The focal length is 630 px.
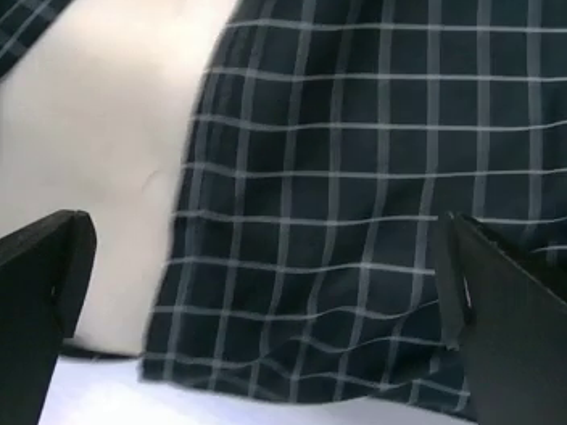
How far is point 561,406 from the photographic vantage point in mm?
91

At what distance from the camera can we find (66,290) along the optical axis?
14.3 cm

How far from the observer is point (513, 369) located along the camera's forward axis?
0.361ft

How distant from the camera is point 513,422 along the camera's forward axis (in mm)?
110

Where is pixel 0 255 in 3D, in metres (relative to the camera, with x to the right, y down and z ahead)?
(-0.051, 0.007, 0.114)

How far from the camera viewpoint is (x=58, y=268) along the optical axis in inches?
5.45

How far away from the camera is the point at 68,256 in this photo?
0.14 m

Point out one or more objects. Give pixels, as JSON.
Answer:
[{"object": "pillow", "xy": [92, 102]}, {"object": "checked cloth", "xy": [480, 89]}]

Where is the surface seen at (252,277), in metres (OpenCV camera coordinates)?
(-0.012, 0.024, 0.241)

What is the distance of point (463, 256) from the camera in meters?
0.14

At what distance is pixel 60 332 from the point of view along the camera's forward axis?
141 millimetres
